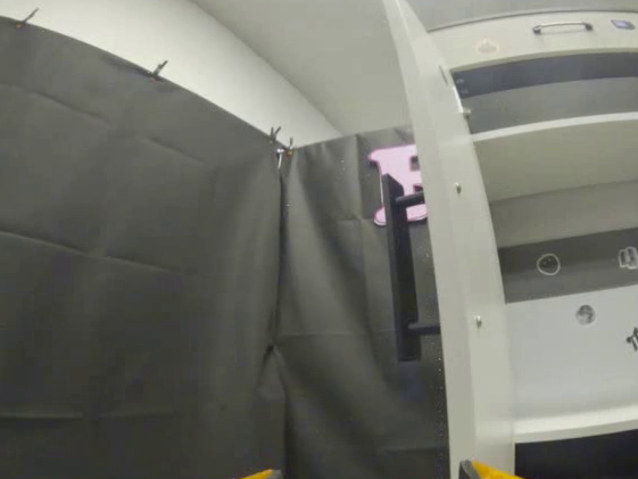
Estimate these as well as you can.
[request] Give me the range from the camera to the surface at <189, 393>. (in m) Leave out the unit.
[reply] 0.919
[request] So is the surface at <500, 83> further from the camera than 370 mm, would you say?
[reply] Yes
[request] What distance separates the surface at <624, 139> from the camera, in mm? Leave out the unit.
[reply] 425
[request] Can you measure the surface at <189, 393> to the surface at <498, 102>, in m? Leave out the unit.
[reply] 1.143
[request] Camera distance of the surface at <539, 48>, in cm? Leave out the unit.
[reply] 47.3
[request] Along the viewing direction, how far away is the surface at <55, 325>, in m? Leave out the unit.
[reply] 0.708
